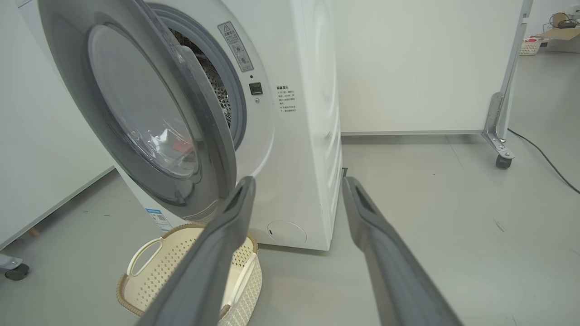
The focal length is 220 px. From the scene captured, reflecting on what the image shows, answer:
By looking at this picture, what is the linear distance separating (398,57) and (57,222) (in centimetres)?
143.0

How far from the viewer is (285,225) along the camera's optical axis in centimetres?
49.2

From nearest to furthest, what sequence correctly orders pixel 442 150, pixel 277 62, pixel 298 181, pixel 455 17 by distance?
pixel 277 62, pixel 298 181, pixel 455 17, pixel 442 150

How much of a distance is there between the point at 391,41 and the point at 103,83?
74.2cm

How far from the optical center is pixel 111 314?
48.6 cm

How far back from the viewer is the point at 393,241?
0.068 meters

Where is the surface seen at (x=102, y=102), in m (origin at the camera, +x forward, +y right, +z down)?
(0.404, -0.346, -0.112)

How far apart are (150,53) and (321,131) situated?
0.920 feet

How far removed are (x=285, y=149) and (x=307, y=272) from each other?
293 mm

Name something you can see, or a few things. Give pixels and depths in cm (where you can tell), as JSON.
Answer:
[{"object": "small white plastic hamper", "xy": [527, 45]}, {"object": "grey metal leg", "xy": [496, 117], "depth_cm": 72.9}, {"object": "brown cardboard box", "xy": [564, 33]}, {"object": "thin black cable", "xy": [553, 168]}, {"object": "tall white partition panel", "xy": [421, 68], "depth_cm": 69.7}]

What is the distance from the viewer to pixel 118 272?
59.6 centimetres

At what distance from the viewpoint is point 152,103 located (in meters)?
0.439

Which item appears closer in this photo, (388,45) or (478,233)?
(478,233)

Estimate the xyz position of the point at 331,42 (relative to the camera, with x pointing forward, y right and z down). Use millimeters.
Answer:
(541, 105, -294)

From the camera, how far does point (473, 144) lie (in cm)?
78.6

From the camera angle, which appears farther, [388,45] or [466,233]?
[388,45]

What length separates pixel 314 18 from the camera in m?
0.361

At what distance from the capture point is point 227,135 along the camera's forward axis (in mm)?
253
